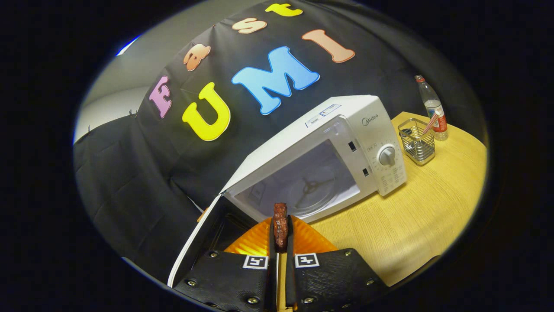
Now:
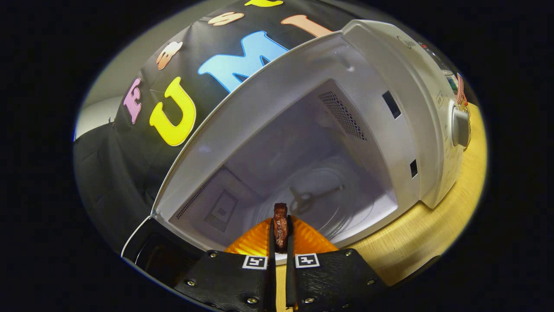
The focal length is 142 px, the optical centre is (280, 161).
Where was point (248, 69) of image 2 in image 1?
[275, 85]
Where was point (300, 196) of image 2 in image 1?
[309, 183]
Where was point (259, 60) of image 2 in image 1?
[284, 77]
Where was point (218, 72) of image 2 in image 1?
[250, 83]
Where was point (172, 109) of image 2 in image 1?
[206, 110]
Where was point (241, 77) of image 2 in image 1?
[269, 91]
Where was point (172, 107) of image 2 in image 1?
[207, 108]
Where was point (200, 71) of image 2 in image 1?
[233, 80]
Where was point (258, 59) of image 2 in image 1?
[283, 76]
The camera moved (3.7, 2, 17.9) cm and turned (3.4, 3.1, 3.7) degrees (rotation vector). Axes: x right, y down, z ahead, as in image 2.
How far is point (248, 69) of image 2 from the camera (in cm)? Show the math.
In image 1: (275, 85)
Lens distortion: too large to triangulate
Depth by eye ≈ 40.3 cm
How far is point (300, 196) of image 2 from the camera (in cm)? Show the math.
In image 1: (309, 183)
Lens distortion: too large to triangulate
Depth by eye ≈ 25.5 cm
